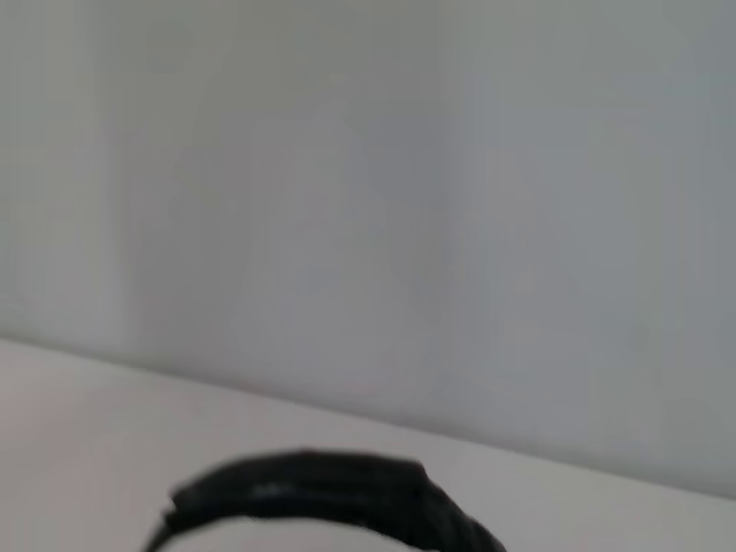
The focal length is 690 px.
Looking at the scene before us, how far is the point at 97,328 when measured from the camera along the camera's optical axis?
58.9 centimetres

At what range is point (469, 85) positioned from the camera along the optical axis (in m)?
0.39

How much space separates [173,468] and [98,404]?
118 millimetres

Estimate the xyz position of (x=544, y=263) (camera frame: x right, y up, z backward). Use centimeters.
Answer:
(9.9, 0.8, -41.0)

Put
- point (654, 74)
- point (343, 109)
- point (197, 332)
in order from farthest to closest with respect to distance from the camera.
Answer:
point (197, 332)
point (343, 109)
point (654, 74)

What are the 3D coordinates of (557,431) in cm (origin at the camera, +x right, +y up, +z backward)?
(11.5, -9.8, -44.3)

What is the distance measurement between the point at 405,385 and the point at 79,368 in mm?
281

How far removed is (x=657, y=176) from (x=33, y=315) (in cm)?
52.2

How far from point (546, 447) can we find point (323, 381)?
16.2 cm

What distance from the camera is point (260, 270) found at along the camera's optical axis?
498mm

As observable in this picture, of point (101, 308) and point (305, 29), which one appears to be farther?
point (101, 308)

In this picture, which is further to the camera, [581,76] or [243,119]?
[243,119]

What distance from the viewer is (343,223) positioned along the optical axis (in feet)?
1.50

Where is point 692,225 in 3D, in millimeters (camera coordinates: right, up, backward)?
(167, 27, -370)

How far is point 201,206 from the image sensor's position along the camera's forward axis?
0.50 metres

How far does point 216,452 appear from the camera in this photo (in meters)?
0.45

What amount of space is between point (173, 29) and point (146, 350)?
0.25 meters

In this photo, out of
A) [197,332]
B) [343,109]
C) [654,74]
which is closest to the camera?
[654,74]

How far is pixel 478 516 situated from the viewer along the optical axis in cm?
38.6

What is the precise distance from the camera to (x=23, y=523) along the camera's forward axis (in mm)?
388

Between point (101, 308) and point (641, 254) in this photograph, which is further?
point (101, 308)

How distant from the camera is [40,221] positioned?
0.58m

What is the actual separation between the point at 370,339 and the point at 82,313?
0.27 meters
